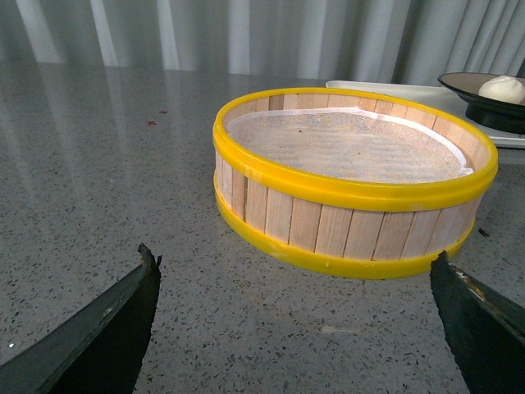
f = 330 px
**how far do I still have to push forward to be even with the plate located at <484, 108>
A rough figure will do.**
In the pointing direction, the distance still to close between the jaws and the plate located at <484, 108> is 0.34 m.

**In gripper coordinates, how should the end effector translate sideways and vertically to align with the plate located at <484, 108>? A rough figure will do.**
In the gripper frame, pointing the fingers straight at the plate located at <484, 108> calls for a shift of 0.27 m right and 0.03 m down.

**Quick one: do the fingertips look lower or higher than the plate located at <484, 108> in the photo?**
The fingertips are lower in the photo.

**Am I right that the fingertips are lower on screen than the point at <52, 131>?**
Yes.

